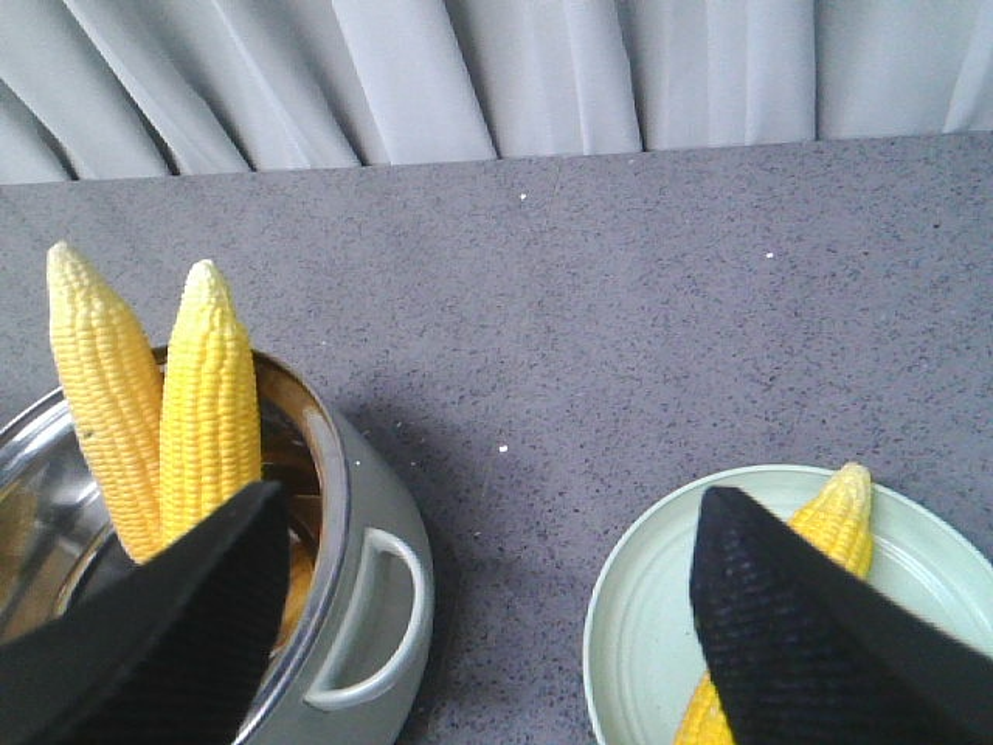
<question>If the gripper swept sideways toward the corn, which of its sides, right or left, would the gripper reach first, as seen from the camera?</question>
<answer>Right.</answer>
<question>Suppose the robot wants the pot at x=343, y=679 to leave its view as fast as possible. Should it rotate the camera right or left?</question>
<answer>Right.</answer>
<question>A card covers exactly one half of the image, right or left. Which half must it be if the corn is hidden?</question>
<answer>Left.</answer>
